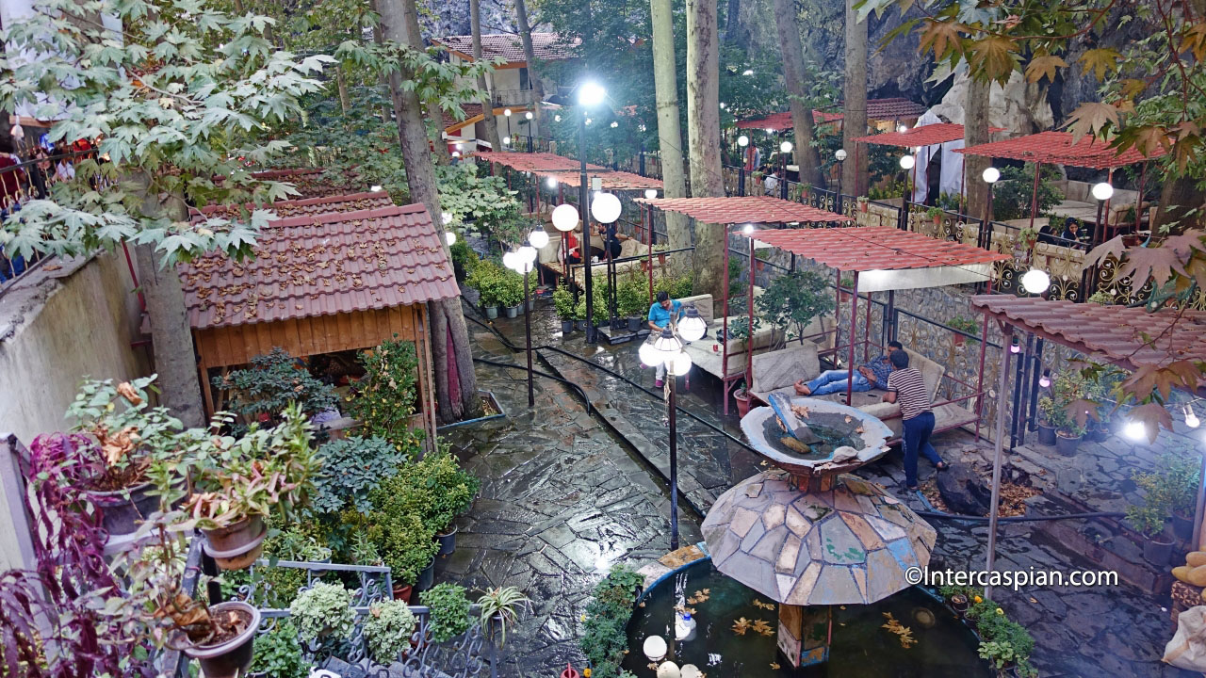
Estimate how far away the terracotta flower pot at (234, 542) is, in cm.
379.7
